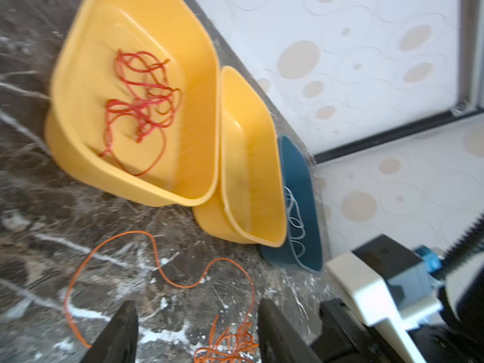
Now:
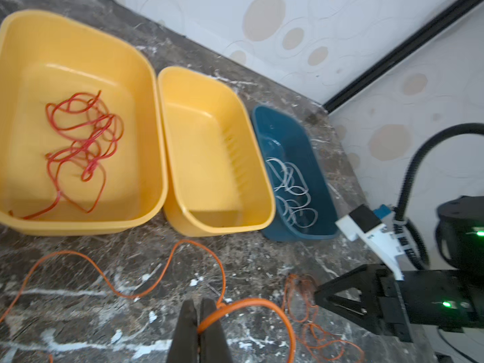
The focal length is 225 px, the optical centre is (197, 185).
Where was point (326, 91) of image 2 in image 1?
[319, 144]
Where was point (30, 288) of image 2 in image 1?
[58, 236]
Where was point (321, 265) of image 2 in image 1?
[295, 296]
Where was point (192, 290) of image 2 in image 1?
[199, 287]
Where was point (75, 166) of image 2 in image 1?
[129, 124]
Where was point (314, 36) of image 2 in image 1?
[330, 94]
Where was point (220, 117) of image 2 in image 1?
[248, 132]
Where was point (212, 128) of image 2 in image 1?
[238, 138]
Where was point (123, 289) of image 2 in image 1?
[143, 266]
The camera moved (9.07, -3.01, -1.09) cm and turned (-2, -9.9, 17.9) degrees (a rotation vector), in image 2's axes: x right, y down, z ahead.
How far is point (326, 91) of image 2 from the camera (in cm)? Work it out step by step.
Same point in image 1: (319, 144)
Lens distortion: small, but non-square pixels can throw off triangulation
Estimated depth ≈ 77.8 cm
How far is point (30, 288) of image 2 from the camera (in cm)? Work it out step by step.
Same point in image 1: (58, 236)
Lens distortion: small, but non-square pixels can throw off triangulation
Estimated depth ≈ 20.8 cm
